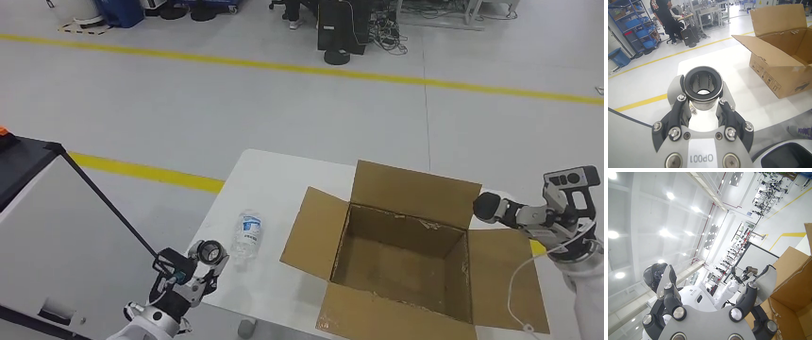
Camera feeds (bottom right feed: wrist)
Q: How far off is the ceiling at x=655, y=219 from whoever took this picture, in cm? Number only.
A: 260.9
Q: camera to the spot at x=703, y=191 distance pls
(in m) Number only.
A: 3.788
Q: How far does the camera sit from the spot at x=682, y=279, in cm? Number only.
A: 467.6
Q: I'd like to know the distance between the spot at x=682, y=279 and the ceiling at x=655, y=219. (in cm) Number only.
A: 352.8
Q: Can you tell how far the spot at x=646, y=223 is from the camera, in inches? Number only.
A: 94.8
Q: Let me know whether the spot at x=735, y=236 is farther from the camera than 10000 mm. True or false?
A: false
